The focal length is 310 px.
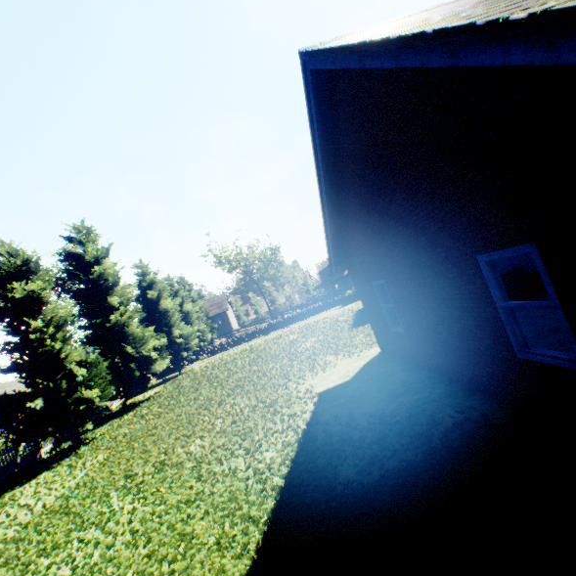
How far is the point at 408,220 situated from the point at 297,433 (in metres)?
5.13

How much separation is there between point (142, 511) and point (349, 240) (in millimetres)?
8639

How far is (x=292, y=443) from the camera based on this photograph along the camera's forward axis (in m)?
6.55

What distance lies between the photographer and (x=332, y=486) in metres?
4.64

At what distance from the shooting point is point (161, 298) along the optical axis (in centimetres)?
3242

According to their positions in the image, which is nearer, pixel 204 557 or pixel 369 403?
pixel 204 557

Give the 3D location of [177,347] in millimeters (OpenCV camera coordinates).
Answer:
(-10708, 5791, 30760)

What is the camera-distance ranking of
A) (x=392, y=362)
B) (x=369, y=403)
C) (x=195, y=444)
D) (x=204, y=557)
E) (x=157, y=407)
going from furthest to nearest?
1. (x=157, y=407)
2. (x=392, y=362)
3. (x=195, y=444)
4. (x=369, y=403)
5. (x=204, y=557)

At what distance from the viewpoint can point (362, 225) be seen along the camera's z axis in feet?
28.2

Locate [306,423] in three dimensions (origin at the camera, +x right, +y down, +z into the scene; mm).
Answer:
(448, 3162, 7282)

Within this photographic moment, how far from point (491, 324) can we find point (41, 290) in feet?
62.0

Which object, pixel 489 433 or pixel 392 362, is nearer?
pixel 489 433

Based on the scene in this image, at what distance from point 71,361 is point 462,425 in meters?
17.4

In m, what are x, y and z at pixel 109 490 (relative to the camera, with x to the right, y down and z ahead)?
(-4.49, 5.10, 7.99)

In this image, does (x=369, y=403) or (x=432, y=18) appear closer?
(x=432, y=18)

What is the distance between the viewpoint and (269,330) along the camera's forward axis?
36365 mm

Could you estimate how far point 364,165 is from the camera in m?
7.09

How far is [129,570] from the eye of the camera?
4664mm

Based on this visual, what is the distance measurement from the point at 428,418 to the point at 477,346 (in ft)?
5.04

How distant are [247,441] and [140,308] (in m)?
20.0

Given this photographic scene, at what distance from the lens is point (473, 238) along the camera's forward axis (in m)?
4.50

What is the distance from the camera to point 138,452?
1033 cm

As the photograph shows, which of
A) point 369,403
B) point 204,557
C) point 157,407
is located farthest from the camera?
point 157,407
